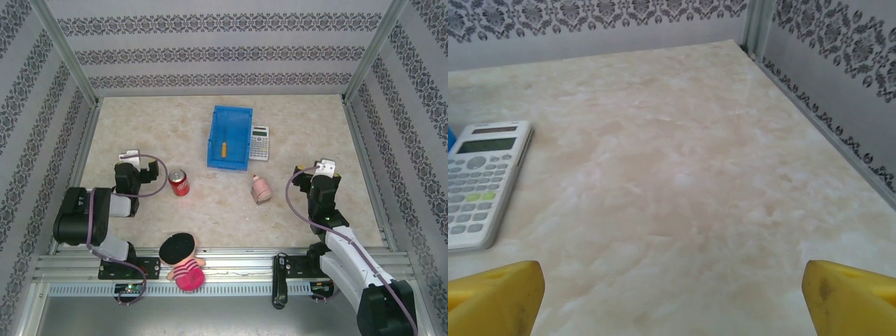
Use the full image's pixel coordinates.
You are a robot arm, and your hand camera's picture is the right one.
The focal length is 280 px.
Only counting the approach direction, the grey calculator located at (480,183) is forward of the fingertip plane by 0.166 m.
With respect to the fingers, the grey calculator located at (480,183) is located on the left.
